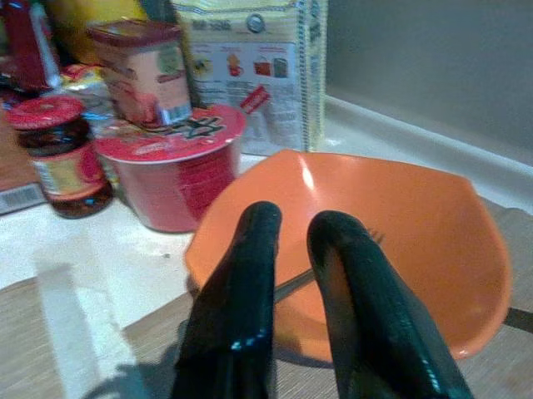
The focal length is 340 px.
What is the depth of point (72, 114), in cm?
29.2
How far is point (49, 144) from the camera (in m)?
0.285
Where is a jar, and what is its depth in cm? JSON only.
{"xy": [54, 133], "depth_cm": 28.4}
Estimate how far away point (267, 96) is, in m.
0.355
